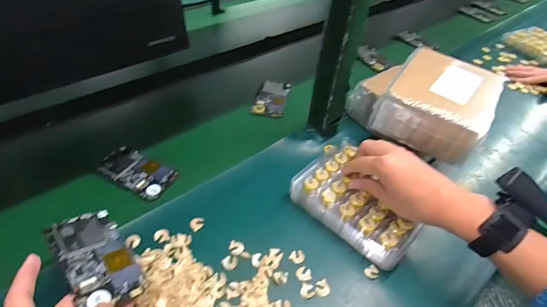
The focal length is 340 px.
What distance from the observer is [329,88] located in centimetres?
54.0

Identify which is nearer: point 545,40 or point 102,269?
point 102,269

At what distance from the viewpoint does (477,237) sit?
359mm

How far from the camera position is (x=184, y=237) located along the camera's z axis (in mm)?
446

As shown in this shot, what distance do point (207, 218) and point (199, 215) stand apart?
1.2cm

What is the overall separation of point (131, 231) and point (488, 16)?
4.355 feet

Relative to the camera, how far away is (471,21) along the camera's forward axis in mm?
1147

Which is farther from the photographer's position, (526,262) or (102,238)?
(102,238)

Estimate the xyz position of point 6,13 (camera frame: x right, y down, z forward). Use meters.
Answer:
(-0.409, -0.214, 0.516)

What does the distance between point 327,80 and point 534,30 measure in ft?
2.931

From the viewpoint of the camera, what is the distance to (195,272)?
0.411m

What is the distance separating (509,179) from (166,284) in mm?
403

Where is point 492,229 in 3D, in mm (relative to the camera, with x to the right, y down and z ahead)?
(228, 80, 349)

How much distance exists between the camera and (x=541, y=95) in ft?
2.662

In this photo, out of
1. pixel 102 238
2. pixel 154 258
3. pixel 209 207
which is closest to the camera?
pixel 102 238

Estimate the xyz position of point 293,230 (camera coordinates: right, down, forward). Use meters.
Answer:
(0.028, 0.109, 0.476)

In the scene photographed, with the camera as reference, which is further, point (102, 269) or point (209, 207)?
point (209, 207)

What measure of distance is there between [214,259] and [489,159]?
1.782ft

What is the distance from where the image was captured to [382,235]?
0.436 metres

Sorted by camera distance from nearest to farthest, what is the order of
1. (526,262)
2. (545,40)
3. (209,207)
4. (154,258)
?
1. (526,262)
2. (154,258)
3. (209,207)
4. (545,40)

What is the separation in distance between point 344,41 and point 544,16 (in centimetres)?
173.7

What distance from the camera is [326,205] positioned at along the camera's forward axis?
0.465m

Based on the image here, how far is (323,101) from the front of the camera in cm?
56.1
